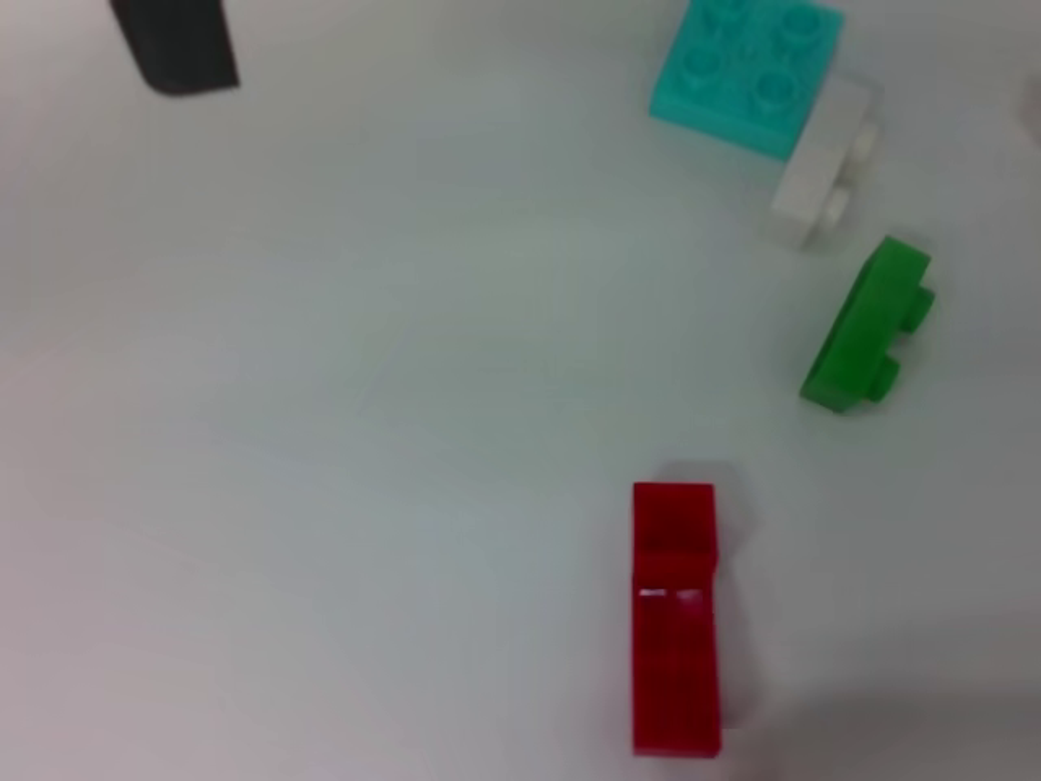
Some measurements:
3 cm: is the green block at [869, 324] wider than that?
No.
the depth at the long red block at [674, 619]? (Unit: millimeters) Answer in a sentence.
Relative to the camera, the long red block at [674, 619] sits at a depth of 182 mm.
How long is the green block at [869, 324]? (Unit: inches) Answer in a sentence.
Judging from the image, the green block at [869, 324] is about 1.4 in long.
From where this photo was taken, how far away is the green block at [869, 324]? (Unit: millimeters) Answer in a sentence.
Seen from the camera, the green block at [869, 324] lies at a depth of 190 mm.
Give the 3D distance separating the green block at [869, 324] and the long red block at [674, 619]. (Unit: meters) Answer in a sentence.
Measured in 3D, the distance from the green block at [869, 324] to the long red block at [674, 619] is 0.067 m.
